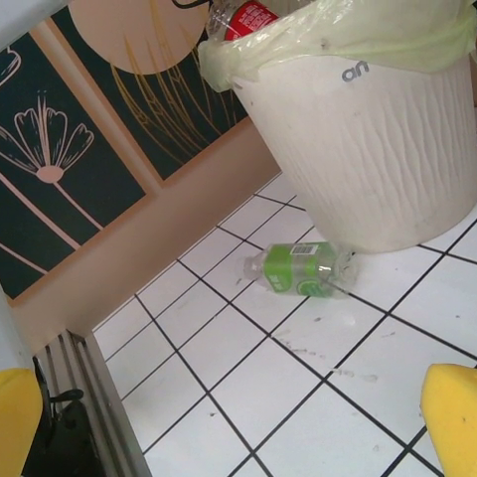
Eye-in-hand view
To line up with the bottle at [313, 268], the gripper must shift right.
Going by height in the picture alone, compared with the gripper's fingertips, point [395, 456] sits lower.
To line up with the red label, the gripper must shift right.
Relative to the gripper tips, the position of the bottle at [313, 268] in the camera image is higher.
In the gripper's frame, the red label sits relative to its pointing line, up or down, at 10.1 cm up.
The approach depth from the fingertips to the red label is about 40.1 cm.
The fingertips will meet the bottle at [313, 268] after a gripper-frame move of 10.3 cm right, 15.7 cm down and 32.4 cm forward.
